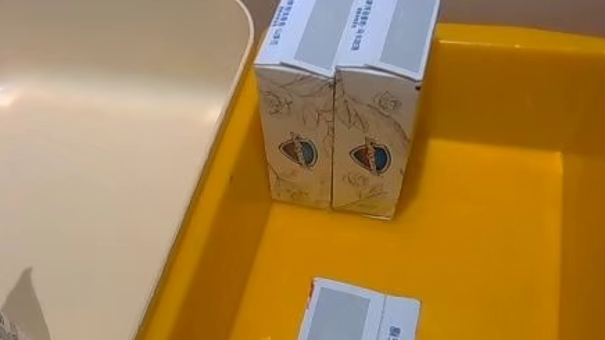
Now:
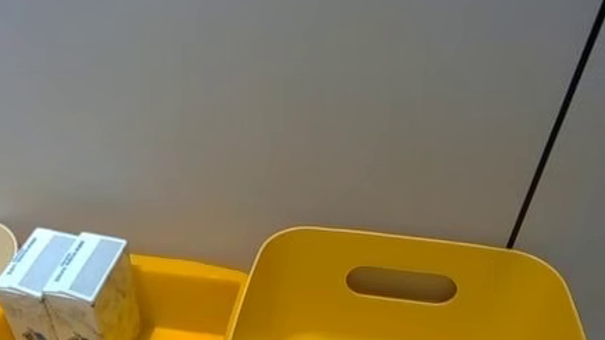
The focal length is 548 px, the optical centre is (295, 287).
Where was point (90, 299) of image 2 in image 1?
[417, 75]
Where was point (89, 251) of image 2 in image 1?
[391, 4]
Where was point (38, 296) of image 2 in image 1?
[327, 75]
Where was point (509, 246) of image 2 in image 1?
out of view
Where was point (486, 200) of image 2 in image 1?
out of view
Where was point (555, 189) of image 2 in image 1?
out of view
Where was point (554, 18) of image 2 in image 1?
out of view
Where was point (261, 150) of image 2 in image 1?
out of view
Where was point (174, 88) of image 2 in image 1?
out of view
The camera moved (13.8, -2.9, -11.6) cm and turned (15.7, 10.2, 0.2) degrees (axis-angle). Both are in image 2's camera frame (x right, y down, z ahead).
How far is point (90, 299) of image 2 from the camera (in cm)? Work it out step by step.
Match in image 1: (417, 75)
Lens distortion: small
With the camera's turn undone = (417, 75) rotated by (-15.7, -10.2, -0.2) degrees = (312, 238)
Disparity in x = 312 - 90 = 222 px
Pixels from centre = 312 - 295 = 17 px
Depth = (focal length · move right - pixels from centre · move ahead) / disparity = (548 · 13.8 - 17 · (-11.6)) / 222 = (7562.4 - (-197.2)) / 222 = 7759.6 / 222 = 35.0 cm
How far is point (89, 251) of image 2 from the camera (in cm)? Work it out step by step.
Match in image 1: (391, 4)
Lens distortion: small
With the camera's turn undone = (391, 4) rotated by (-15.7, -10.2, -0.2) degrees = (287, 177)
Disparity in x = 287 - 89 = 198 px
Pixels from centre = 287 - 295 = -8 px
Depth = (focal length · move right - pixels from centre · move ahead) / disparity = (548 · 13.8 - (-8) · (-11.6)) / 198 = (7562.4 - 92.8) / 198 = 7469.6 / 198 = 37.7 cm
